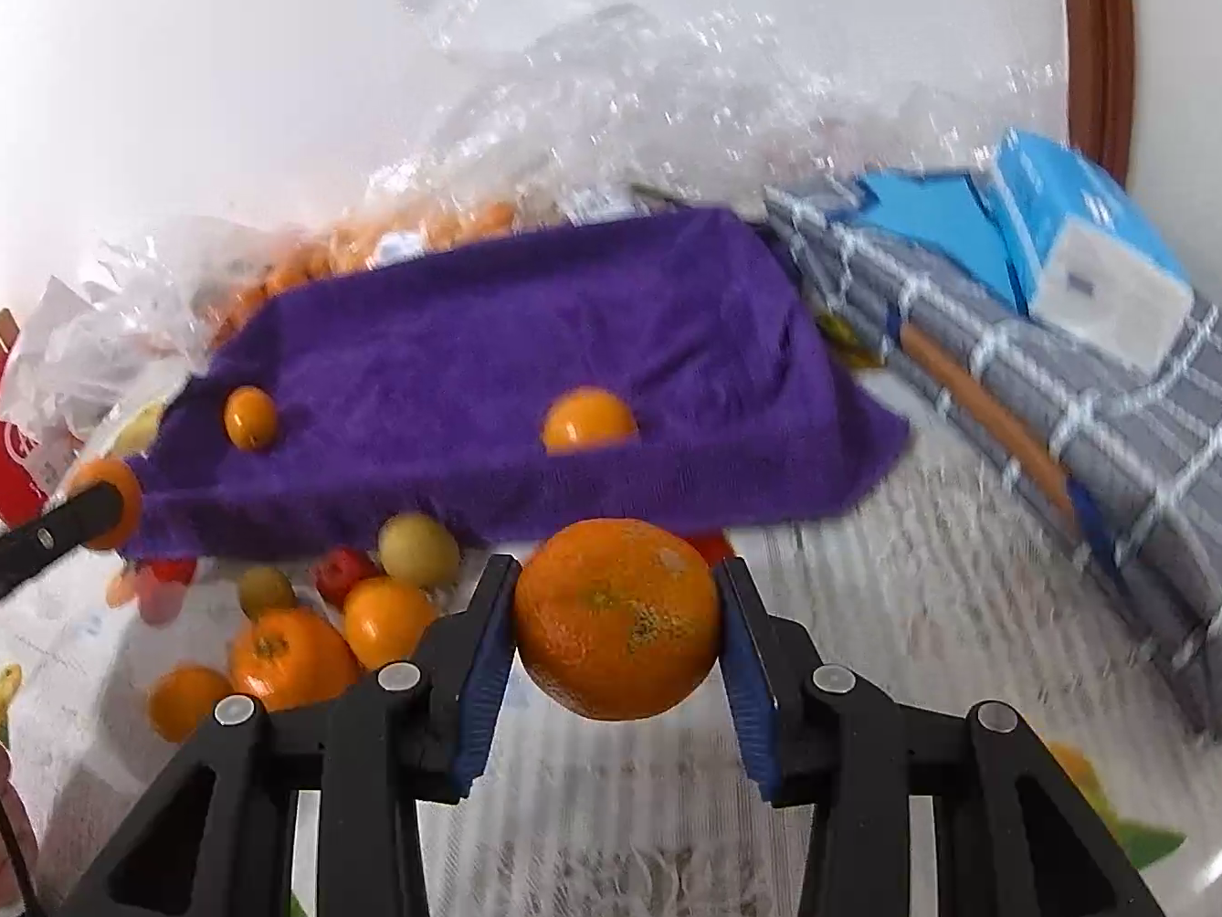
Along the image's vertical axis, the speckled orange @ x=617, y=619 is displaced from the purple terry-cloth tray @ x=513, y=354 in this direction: down.
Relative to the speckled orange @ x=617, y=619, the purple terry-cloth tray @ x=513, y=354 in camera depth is farther.
